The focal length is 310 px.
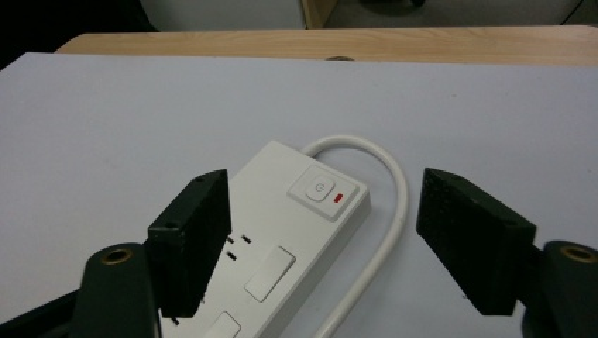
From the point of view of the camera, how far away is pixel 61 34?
41.94 inches

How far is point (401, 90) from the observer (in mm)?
266

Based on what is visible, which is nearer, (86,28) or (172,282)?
(172,282)

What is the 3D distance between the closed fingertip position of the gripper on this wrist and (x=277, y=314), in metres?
0.082

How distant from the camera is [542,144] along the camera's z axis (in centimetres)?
20.5

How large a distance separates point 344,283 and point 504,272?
0.384 feet

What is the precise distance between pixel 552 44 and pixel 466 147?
7.01 inches

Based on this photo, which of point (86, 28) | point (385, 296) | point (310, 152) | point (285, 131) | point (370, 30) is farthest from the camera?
point (86, 28)

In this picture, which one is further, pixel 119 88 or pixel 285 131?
pixel 119 88

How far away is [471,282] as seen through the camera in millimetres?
81

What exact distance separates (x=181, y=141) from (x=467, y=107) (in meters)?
0.249

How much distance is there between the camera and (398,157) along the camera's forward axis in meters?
0.224

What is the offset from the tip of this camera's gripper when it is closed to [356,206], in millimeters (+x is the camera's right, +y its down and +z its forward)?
(26, 14, 70)

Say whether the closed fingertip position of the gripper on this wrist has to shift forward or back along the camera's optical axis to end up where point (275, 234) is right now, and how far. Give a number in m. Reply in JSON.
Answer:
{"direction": "forward", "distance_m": 0.068}

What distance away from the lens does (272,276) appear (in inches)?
6.47

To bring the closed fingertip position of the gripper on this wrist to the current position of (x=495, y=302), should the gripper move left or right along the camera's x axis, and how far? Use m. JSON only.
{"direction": "right", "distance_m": 0.039}

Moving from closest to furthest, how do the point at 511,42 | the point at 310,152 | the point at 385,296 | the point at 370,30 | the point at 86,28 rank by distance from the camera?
the point at 385,296 < the point at 310,152 < the point at 511,42 < the point at 370,30 < the point at 86,28

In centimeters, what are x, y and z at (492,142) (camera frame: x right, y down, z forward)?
(13.8, -1.9, 21.5)

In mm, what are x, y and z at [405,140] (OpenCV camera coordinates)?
(82, -23, 233)

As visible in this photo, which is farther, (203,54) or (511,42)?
(203,54)

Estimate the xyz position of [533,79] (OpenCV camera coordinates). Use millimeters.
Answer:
(188, -72, 242)

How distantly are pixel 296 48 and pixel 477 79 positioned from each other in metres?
0.211

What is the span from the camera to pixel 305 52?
37.1cm

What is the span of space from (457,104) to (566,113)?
0.230 ft

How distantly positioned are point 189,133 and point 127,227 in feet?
0.334

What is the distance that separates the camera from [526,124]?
0.715 feet

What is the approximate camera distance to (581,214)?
0.173 meters
